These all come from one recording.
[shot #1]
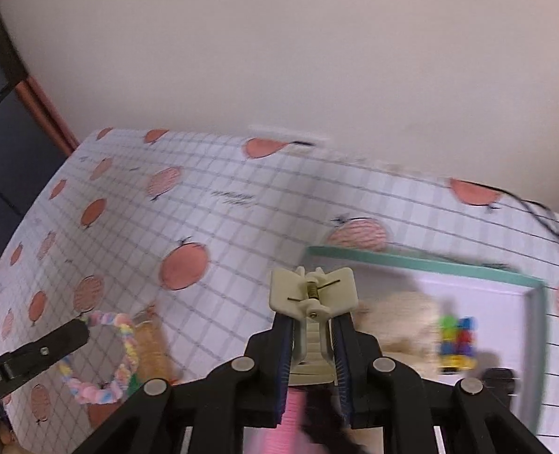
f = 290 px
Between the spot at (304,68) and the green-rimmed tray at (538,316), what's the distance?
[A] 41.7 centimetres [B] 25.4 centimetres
A
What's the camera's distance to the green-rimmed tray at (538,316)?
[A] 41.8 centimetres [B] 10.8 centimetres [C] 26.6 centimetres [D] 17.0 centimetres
D
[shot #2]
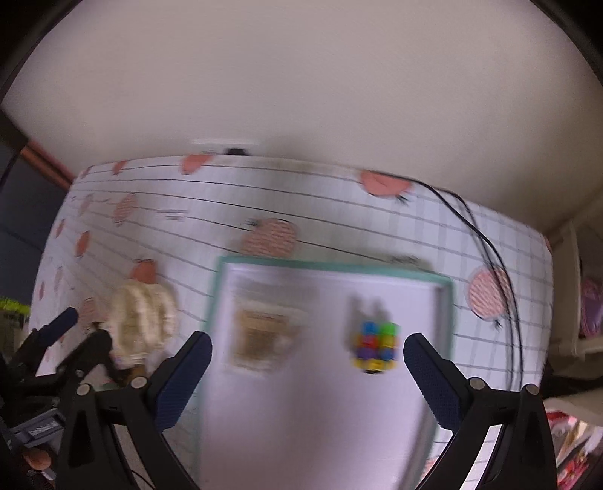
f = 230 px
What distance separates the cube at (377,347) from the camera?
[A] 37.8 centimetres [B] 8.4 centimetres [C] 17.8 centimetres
C
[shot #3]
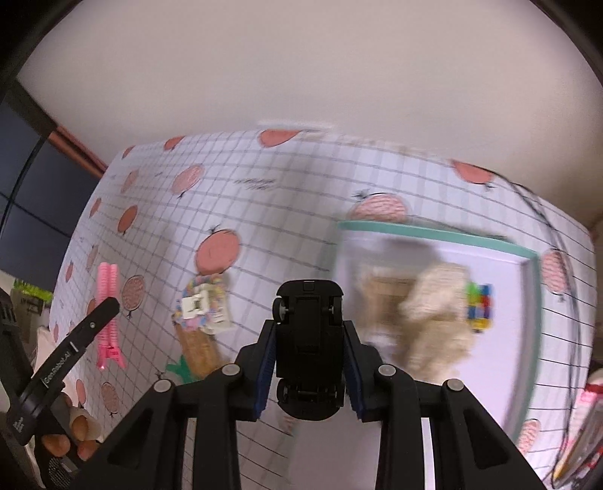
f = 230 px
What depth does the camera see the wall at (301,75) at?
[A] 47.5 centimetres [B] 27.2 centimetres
B
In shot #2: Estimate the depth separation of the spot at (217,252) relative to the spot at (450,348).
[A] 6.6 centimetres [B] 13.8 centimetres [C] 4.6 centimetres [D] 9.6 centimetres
D
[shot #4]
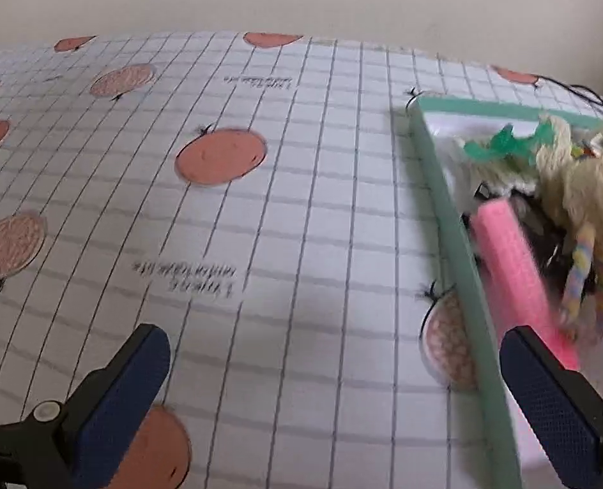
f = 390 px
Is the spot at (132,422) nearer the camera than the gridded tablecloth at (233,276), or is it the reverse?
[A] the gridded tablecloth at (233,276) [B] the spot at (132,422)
B
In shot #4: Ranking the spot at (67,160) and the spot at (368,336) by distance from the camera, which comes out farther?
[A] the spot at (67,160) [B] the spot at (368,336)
A
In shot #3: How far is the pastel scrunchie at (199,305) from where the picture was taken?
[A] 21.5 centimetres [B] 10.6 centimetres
A
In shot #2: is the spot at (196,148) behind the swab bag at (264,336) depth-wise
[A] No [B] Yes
B
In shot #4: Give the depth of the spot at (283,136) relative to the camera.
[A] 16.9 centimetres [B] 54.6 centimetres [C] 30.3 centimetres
C
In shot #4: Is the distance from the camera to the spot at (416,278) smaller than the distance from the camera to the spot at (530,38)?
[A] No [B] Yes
B
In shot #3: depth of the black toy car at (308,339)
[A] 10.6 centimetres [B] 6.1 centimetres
A
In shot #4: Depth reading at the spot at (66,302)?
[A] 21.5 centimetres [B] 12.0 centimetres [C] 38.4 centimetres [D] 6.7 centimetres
A
